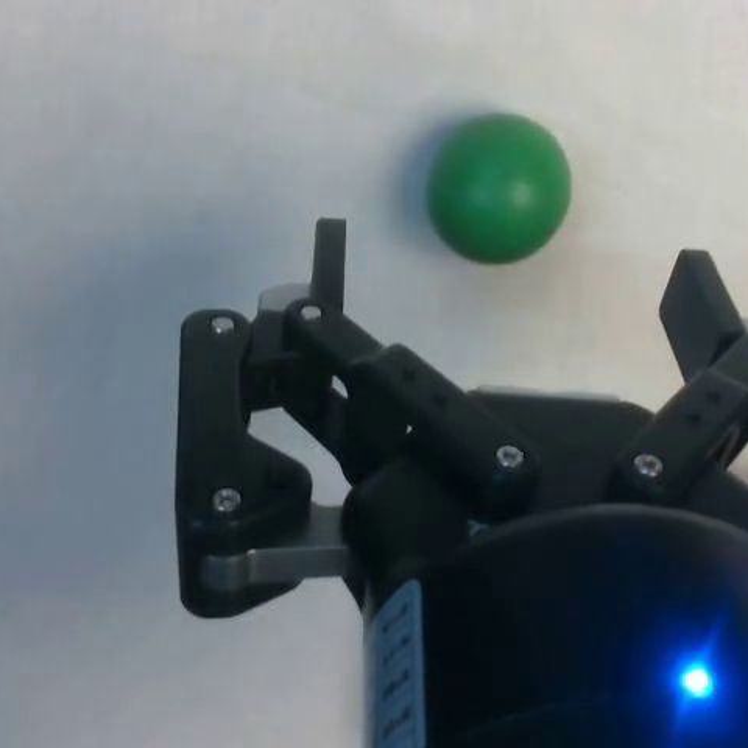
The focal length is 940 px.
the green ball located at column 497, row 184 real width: 4.2 cm
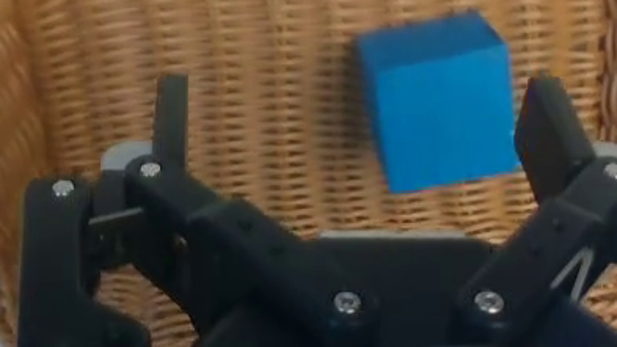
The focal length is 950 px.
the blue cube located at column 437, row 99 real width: 5.2 cm
